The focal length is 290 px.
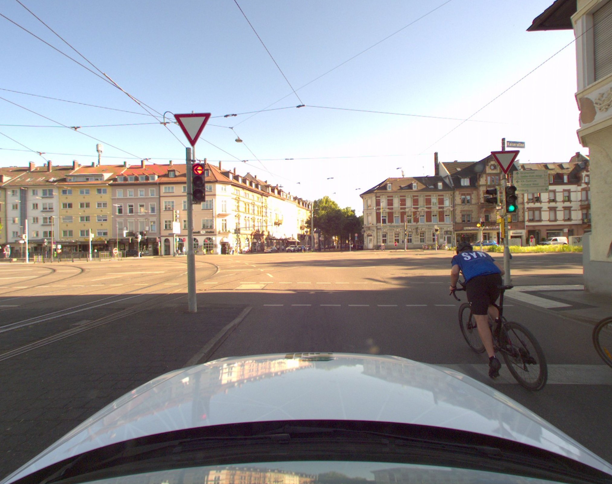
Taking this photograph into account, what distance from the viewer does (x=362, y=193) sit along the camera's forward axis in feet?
195

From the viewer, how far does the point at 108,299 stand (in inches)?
313

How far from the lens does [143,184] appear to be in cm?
5791

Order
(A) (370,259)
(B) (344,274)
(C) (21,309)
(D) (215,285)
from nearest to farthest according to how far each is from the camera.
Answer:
(C) (21,309) → (D) (215,285) → (B) (344,274) → (A) (370,259)

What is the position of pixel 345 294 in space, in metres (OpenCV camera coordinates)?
(1.14, 1.49, 8.35)

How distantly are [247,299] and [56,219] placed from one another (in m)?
70.4

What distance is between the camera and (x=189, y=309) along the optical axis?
6.37 metres

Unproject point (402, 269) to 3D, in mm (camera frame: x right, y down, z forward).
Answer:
(5121, 1416, 15436)

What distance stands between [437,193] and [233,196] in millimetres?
40975

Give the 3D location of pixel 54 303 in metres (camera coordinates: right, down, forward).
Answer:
(-6.36, 1.54, 7.38)

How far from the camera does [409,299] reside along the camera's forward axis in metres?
7.69

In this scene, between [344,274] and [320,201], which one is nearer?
[344,274]

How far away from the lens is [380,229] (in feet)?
188

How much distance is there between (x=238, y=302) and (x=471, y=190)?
61.6 metres

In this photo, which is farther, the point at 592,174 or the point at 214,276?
the point at 214,276

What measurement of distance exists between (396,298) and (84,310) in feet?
24.7

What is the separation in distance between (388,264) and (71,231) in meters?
65.7

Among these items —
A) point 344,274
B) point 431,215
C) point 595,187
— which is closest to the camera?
point 595,187

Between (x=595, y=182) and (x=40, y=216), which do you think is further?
(x=40, y=216)

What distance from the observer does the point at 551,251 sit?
2774 centimetres

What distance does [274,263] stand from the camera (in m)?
20.4

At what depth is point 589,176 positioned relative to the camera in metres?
7.45

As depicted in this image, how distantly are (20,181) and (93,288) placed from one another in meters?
71.8
